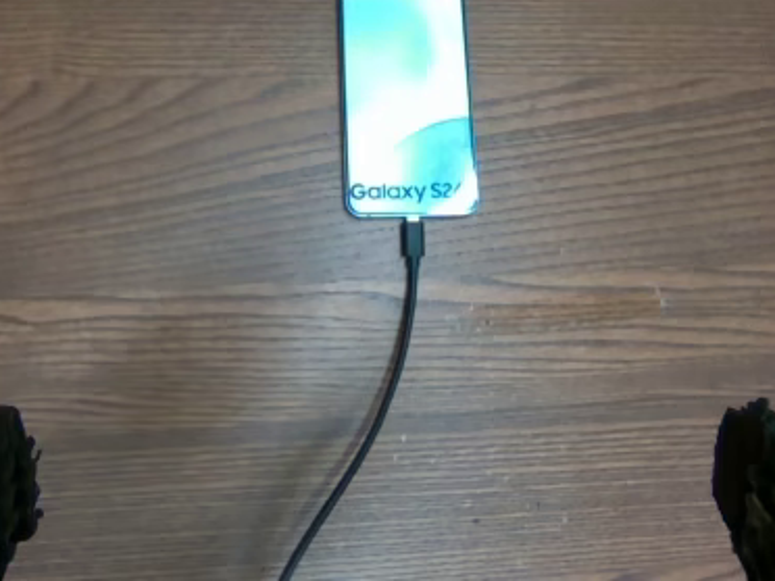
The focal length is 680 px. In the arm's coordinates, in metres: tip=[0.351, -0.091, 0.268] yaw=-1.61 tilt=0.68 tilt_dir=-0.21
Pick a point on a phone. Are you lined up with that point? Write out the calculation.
Phone: at (409, 146)
Going straight down, the gripper lands at: (288, 380)
Gap right in the picture ≈ 0.063 m
Gap up in the picture ≈ 0.130 m
Picture right, in the arm's axes = (cos(yaw), sin(yaw)) = (cos(-1.61), sin(-1.61)) = (-0.039, -0.999)
Picture up, in the arm's axes = (-sin(yaw), cos(yaw)) = (0.999, -0.039)
Move = gap right × picture right + gap up × picture up = 0.063 × (-0.039, -0.999) + 0.130 × (0.999, -0.039) = (0.127, -0.068) m
Goal = tip + move = (0.351, -0.091) + (0.127, -0.068) = (0.478, -0.159) m
Length of the move = √(0.127² + (-0.068)²) = 0.144 m
Lined up (within 0.02 m)? 0.144 ≥ 0.02, so no
